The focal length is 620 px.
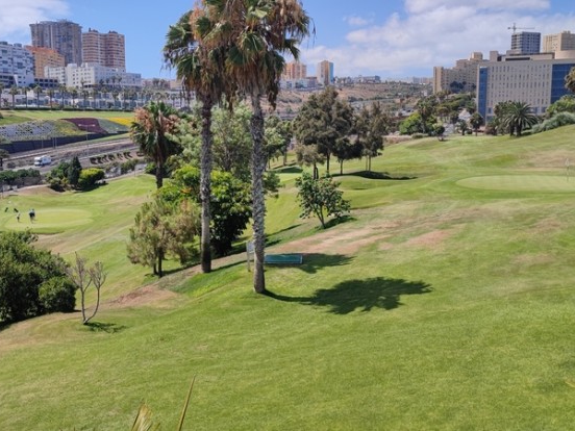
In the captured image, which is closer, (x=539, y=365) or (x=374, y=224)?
(x=539, y=365)

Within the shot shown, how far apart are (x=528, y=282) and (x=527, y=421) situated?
10316 mm

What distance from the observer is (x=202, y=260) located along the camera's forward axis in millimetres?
30744

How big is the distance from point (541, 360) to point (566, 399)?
6.62 feet

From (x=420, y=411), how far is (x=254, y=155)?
44.6ft

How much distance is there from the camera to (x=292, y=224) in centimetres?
4505

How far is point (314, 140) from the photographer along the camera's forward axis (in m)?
69.8

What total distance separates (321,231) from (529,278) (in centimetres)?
1605

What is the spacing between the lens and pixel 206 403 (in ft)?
45.0

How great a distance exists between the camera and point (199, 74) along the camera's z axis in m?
27.0

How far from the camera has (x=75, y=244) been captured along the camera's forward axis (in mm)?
53882

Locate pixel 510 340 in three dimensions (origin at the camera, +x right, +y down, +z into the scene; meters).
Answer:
(5.17, 2.91, 14.76)

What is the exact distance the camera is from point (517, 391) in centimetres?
1202

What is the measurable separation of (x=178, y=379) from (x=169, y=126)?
35439 millimetres

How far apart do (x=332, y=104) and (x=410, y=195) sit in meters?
26.6

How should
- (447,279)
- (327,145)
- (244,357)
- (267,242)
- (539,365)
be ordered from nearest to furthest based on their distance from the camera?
(539,365) → (244,357) → (447,279) → (267,242) → (327,145)

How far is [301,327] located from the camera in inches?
759

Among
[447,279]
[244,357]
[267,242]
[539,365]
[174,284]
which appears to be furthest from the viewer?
[267,242]

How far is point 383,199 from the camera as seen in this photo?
149ft

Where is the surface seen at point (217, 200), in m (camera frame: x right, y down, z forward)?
(-4.13, -0.89, 36.36)

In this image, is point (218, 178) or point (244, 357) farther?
point (218, 178)

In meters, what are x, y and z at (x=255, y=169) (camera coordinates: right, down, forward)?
(-1.20, -1.73, 23.23)

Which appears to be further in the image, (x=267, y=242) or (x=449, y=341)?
(x=267, y=242)
